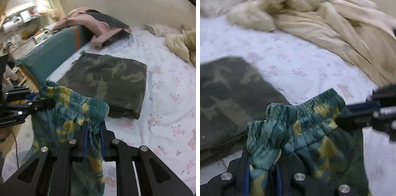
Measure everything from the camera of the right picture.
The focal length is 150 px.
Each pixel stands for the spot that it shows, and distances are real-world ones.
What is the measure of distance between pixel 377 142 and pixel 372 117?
0.295 meters

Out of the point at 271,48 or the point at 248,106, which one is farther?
the point at 271,48

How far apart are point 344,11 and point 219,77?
714mm

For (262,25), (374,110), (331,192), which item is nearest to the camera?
(331,192)

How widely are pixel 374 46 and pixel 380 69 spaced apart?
99 mm

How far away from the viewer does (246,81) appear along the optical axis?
310 millimetres

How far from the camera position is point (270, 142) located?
0.392 ft

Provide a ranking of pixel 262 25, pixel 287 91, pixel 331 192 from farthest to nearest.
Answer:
pixel 262 25 → pixel 287 91 → pixel 331 192

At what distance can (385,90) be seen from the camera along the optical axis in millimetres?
160

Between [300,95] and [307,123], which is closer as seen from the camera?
[307,123]

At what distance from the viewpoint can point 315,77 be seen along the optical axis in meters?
0.476

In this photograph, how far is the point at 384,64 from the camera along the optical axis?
0.540 metres

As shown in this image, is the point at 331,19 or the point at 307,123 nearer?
the point at 307,123

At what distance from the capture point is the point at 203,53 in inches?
17.96

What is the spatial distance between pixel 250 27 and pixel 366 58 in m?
0.575

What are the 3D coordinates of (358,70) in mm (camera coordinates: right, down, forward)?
(273, -123, 618)

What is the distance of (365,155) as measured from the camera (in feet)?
1.044

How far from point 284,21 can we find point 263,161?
802mm

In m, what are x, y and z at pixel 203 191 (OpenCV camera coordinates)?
(-0.047, 0.049, 0.054)

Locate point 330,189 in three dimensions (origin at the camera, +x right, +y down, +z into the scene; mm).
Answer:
(21, 48, 68)

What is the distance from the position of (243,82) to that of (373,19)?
61.9 centimetres

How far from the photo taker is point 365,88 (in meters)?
0.525

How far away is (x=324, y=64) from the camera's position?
560 millimetres
